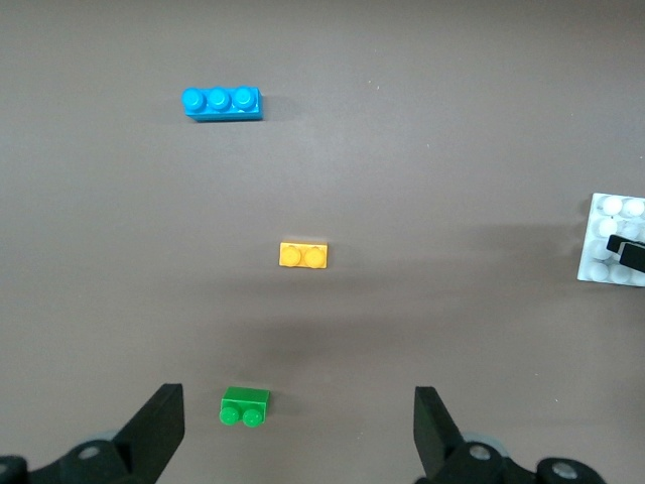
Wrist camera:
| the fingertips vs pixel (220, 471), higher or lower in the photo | Higher |
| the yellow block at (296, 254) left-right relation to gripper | Left |
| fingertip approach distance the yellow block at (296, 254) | 35.5 cm |
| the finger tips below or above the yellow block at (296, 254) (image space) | Below |
